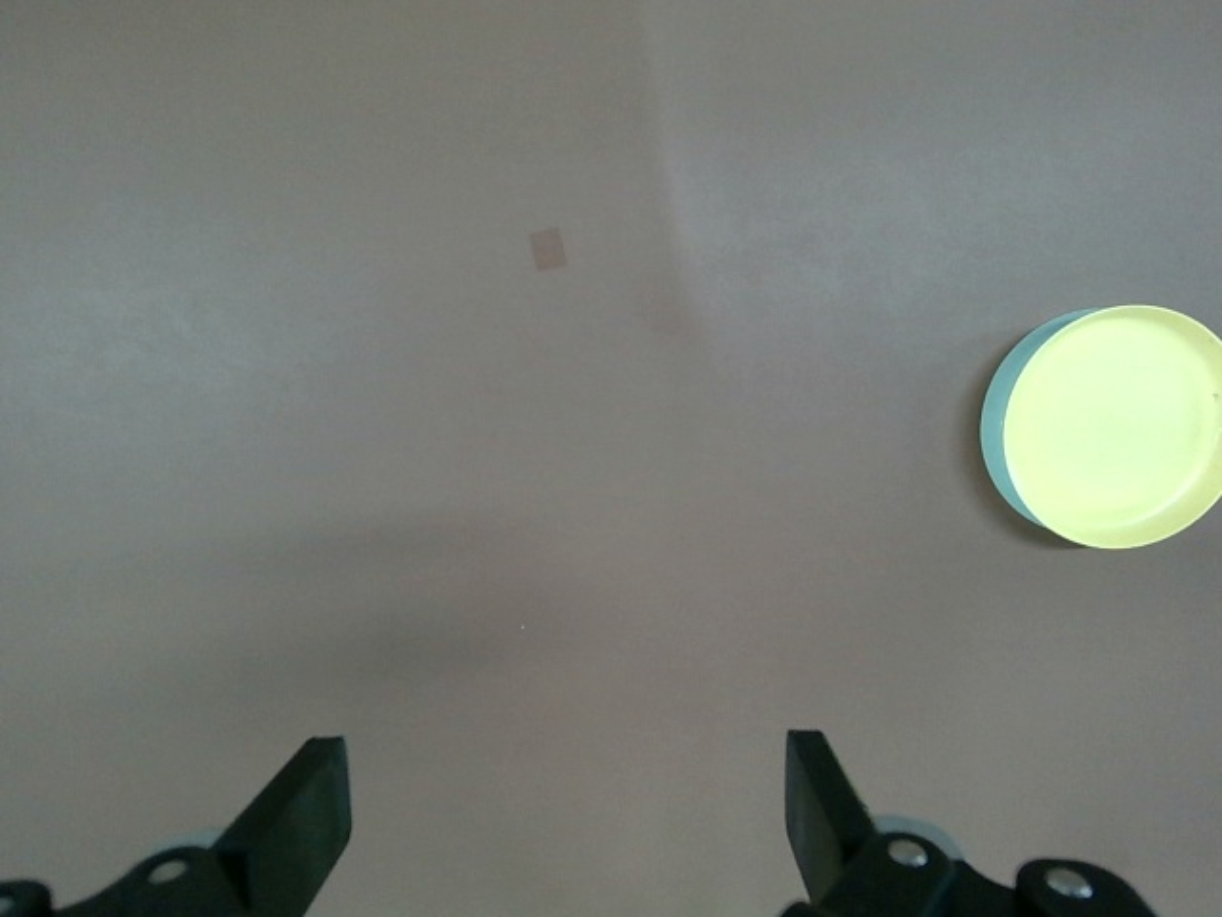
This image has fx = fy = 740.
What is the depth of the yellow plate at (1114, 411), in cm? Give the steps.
True size: about 18.5 cm
Edge pixels: (1113, 308), (1113, 547)
Size in pixels = 547 - 308 = 239 px
Depth = focal length * true size / size in pixels = 740 * 18.5 / 239 = 57.3 cm
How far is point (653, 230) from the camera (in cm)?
57.0
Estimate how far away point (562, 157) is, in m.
0.56
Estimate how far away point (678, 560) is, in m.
0.61
